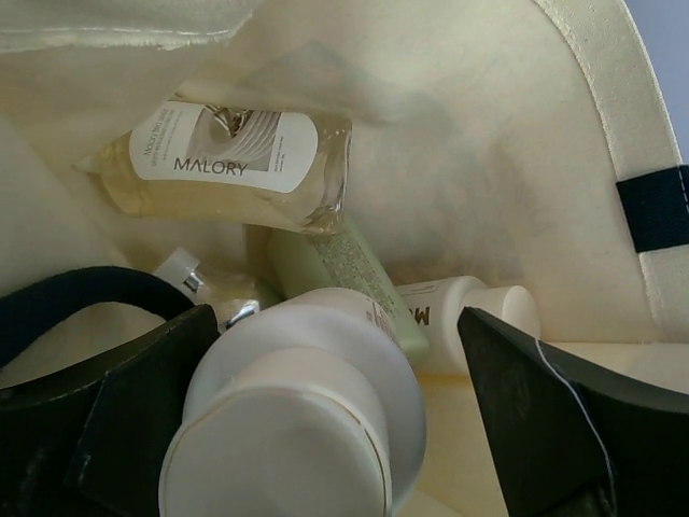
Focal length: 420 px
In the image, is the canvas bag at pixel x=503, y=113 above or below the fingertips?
Above.
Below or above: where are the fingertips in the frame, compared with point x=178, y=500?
Above.
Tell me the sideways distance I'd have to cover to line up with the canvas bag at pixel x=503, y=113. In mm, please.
Right by 92 mm.
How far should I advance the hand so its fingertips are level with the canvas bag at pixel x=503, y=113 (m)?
0.141 m.
